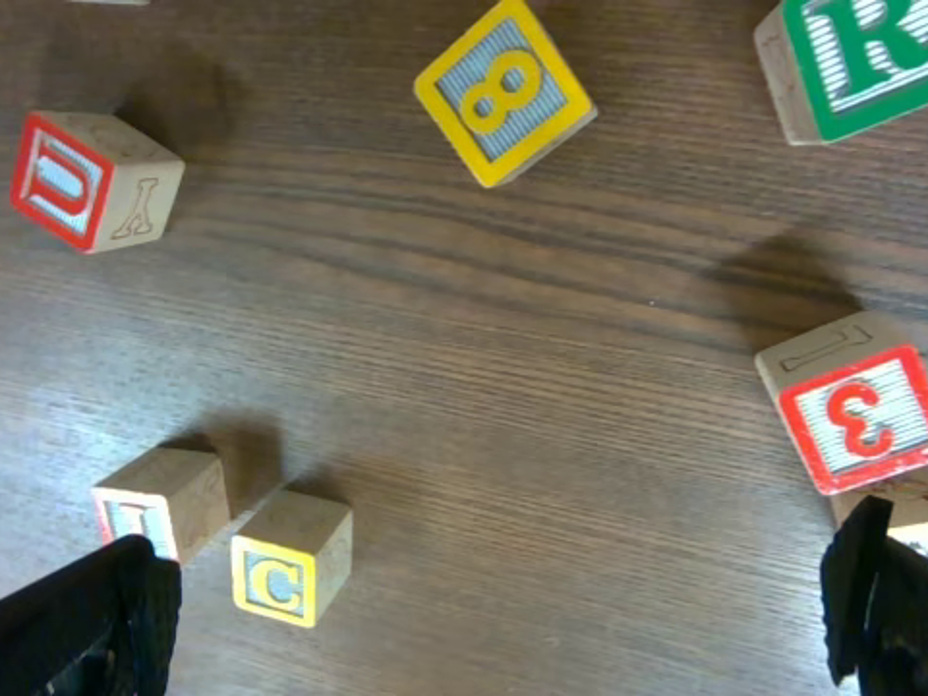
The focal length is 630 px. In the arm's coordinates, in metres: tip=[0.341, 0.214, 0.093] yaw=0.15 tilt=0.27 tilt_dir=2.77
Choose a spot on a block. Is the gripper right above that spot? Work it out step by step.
Block: at (501, 95)
Spot straight below the gripper: (548, 366)
Error right in the picture ≈ -0.009 m
Error up in the picture ≈ 0.073 m
Picture right, in the arm's axes = (cos(yaw), sin(yaw)) = (cos(0.15), sin(0.15)) = (0.989, 0.149)
Picture up, in the arm's axes = (-sin(yaw), cos(yaw)) = (-0.149, 0.989)
Move = error right × picture right + error up × picture up = -0.009 × (0.989, 0.149) + 0.073 × (-0.149, 0.989) = (-0.020, 0.071) m
Target = tip + move = (0.341, 0.214) + (-0.020, 0.071) = (0.321, 0.285) m
Distance to move = √((-0.020)² + 0.071²) = 0.074 m
Lined up (within 0.02 m)? 0.074 ≥ 0.02, so no
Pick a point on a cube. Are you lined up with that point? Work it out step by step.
Cube: at (97, 176)
Spot straight below the gripper: (548, 366)
Error right in the picture ≈ -0.123 m
Error up in the picture ≈ 0.055 m
Picture right, in the arm's axes = (cos(yaw), sin(yaw)) = (cos(0.15), sin(0.15)) = (0.989, 0.149)
Picture up, in the arm's axes = (-sin(yaw), cos(yaw)) = (-0.149, 0.989)
Move = error right × picture right + error up × picture up = -0.123 × (0.989, 0.149) + 0.055 × (-0.149, 0.989) = (-0.130, 0.036) m
Target = tip + move = (0.341, 0.214) + (-0.130, 0.036) = (0.211, 0.250) m
Distance to move = √((-0.130)² + 0.036²) = 0.135 m
Lined up (within 0.02 m)? 0.135 ≥ 0.02, so no
